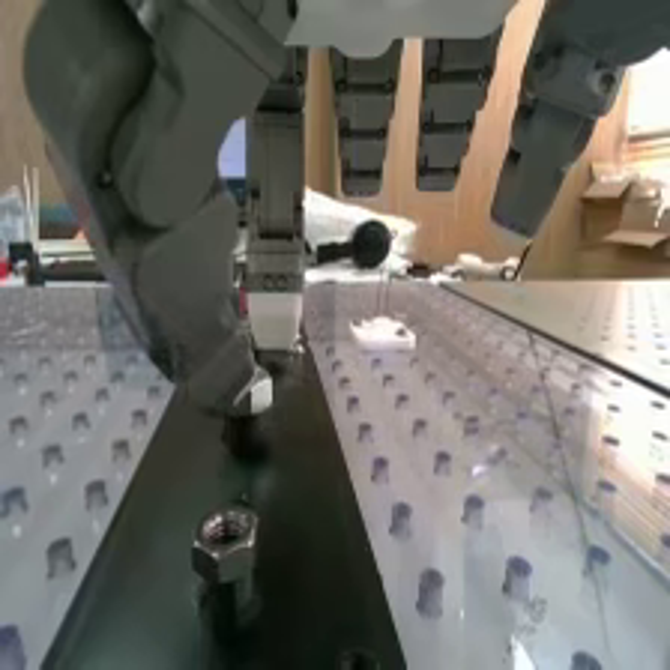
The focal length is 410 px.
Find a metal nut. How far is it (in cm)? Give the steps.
Position in the image: (225, 545)
Opposite edges: (192, 545), (255, 545)
Size in pixels = 255 − 192 = 63 px
Physical size ≈ 1.3 cm
Distance from the camera = focal length × physical size / size in pixels = 410 × 1.3 / 63 = 8.5 cm
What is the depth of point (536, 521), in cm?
12.7
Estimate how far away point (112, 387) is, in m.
0.21
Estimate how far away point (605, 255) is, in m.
2.83
